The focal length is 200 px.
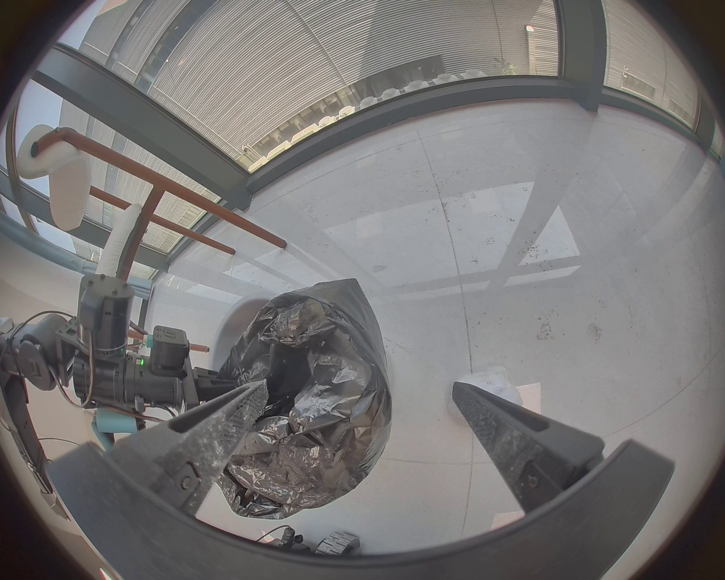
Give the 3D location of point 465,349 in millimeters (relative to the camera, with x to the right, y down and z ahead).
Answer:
(184, 101, 305)

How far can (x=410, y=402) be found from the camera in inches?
12.67

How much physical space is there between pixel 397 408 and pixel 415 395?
0.138 ft

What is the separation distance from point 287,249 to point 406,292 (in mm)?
391

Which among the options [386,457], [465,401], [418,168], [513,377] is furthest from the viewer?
[418,168]

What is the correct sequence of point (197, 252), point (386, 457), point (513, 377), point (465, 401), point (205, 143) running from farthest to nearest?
point (197, 252), point (205, 143), point (386, 457), point (513, 377), point (465, 401)

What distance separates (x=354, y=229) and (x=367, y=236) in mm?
47

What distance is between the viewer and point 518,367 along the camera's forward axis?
25.6 cm

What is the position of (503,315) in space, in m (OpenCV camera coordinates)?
(0.250, 0.041, 0.288)

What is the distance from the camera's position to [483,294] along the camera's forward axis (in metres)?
0.312

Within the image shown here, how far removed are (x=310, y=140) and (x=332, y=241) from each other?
48.6 cm

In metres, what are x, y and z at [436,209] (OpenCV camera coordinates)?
(0.170, -0.180, 0.394)

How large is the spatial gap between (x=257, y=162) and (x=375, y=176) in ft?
2.035

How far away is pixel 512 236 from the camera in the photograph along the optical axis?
0.308 metres

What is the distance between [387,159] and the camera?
496mm

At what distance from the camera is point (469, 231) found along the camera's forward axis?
0.350 m

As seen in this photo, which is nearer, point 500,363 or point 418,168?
point 500,363

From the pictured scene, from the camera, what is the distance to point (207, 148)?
0.578 meters

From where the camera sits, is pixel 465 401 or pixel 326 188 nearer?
pixel 465 401

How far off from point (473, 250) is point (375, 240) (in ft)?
0.703

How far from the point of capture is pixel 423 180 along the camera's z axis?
0.426m

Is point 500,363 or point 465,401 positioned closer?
point 465,401

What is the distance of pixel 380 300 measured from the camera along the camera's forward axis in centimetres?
39.9
